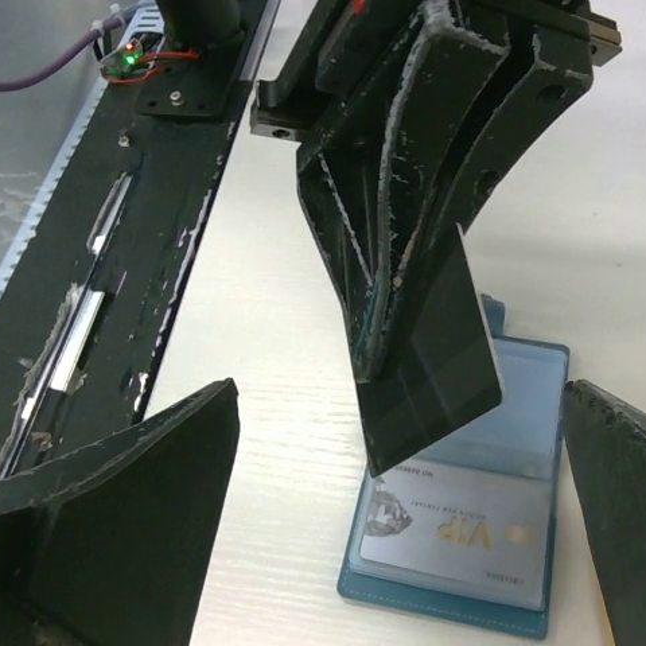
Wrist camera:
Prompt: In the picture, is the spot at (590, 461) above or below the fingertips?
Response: below

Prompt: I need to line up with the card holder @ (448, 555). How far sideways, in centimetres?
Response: right 2.3

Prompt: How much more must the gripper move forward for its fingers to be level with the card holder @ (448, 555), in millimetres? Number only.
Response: 11

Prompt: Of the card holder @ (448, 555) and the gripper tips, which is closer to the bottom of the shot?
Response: the card holder @ (448, 555)

